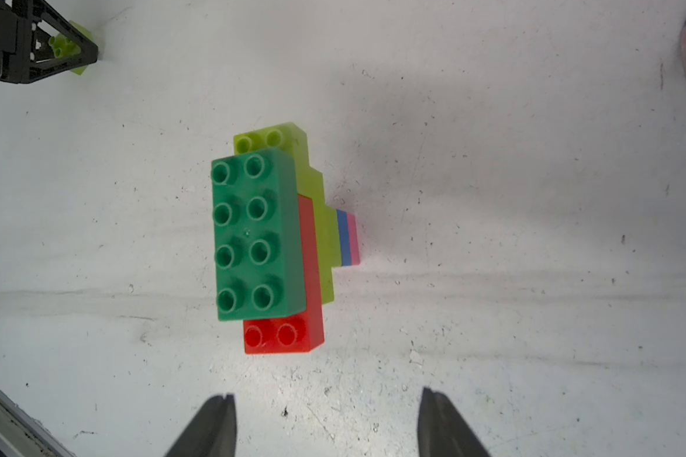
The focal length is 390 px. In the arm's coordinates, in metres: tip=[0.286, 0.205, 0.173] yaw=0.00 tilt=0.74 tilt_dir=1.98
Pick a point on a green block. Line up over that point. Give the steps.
Green block: at (273, 238)
Going straight down, the gripper lands at: (415, 335)
Offset right in the picture: about -0.039 m
Offset up in the picture: about 0.046 m
Picture right, in the arm's axes = (cos(yaw), sin(yaw)) = (cos(0.00), sin(0.00)) = (1.000, 0.000)
Picture up, in the arm's axes = (-sin(yaw), cos(yaw)) = (0.000, 1.000)
Move = offset right * picture right + offset up * picture up = -0.039 * (1.000, 0.000) + 0.046 * (0.000, 1.000) = (-0.039, 0.046) m
Goal = tip + move = (0.286, 0.205) + (-0.039, 0.046) = (0.247, 0.251) m
Length of the move = sqrt((-0.039)^2 + 0.046^2) = 0.060 m
Lined up already (within 0.02 m)? 0.060 >= 0.02, so no
